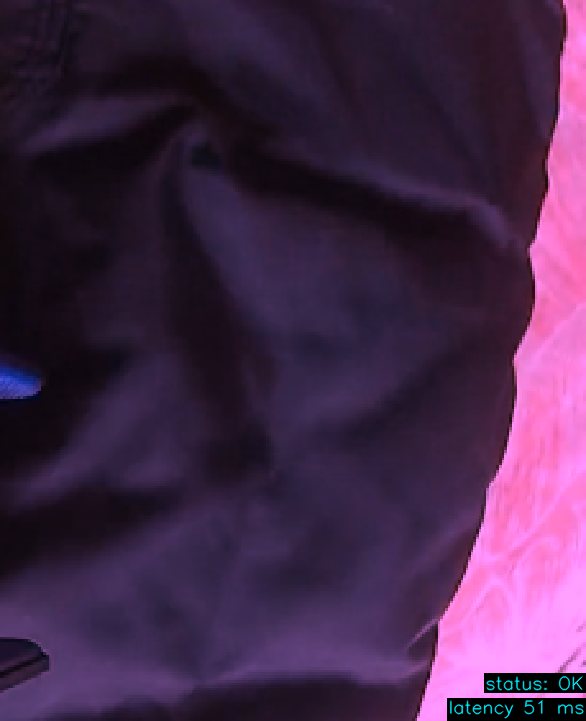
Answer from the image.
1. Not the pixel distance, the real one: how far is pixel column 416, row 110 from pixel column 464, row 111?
1.9 centimeters
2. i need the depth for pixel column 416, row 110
16.6 centimeters
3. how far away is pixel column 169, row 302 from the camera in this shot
13.7 centimeters
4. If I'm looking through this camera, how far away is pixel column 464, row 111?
17.4 centimeters
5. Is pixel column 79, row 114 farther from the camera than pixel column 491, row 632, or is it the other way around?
Pixel column 491, row 632
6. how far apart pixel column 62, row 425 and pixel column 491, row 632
24.0 centimeters
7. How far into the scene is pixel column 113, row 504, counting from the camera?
13.5 centimeters
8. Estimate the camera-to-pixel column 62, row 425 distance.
12.6 centimeters
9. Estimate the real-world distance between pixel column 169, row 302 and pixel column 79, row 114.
4.7 centimeters
